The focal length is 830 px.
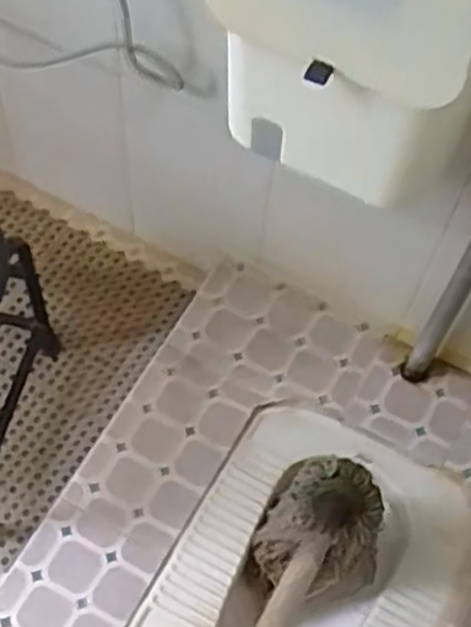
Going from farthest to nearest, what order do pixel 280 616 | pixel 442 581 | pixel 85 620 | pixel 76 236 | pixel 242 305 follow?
pixel 76 236 > pixel 242 305 > pixel 442 581 > pixel 85 620 > pixel 280 616

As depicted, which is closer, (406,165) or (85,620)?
(406,165)

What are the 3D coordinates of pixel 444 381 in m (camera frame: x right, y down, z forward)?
(0.335, 0.114, 1.362)

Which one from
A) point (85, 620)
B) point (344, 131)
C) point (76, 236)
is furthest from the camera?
point (76, 236)

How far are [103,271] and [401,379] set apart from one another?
0.568 meters

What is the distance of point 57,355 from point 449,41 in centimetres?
87.6

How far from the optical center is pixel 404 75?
782mm

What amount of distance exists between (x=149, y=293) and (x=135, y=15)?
0.487 m

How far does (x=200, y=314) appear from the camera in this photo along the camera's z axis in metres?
1.370

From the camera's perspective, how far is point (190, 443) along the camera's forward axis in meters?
1.248

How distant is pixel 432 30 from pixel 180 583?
2.512ft

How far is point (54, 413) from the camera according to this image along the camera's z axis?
4.461ft

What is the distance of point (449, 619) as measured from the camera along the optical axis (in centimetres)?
115.0

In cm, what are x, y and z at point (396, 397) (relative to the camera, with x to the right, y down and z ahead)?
(25.5, 13.7, 133.4)

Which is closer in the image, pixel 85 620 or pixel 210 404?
pixel 85 620

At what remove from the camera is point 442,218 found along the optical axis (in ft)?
3.790

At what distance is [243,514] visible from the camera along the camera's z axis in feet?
3.943

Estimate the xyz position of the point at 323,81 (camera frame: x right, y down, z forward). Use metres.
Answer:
(0.081, -0.216, 0.829)

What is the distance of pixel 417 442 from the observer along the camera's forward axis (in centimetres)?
129.2

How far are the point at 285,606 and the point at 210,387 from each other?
564 millimetres

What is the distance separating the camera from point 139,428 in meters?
1.260

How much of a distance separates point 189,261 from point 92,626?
2.261 ft

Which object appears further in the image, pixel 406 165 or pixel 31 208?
pixel 31 208
